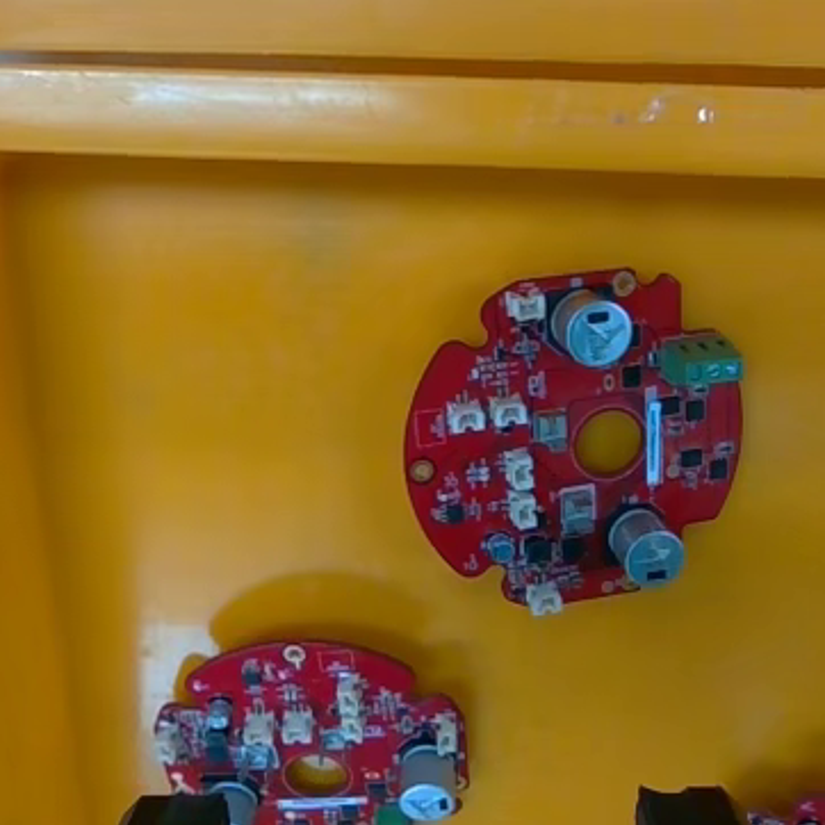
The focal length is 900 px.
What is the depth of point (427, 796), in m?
0.255
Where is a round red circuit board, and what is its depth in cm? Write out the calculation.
Pixel: (493, 452)
Edge pixels: (406, 442), (739, 442)
Span in pixels = 739 − 406 = 333 px
True span ≈ 9.1 cm
Distance = focal length × true span / span in pixels = 900 × 9.1 / 333 = 24.6 cm
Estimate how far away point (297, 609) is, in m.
0.263
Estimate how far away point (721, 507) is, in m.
0.248
